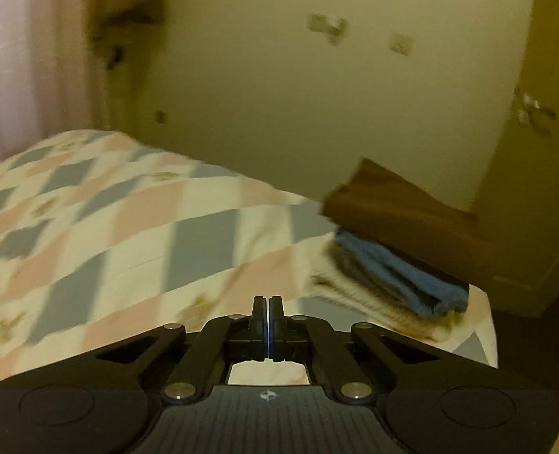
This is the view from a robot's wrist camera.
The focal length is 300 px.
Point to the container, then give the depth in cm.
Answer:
I'd need a view that shows the container, and this one doesn't.
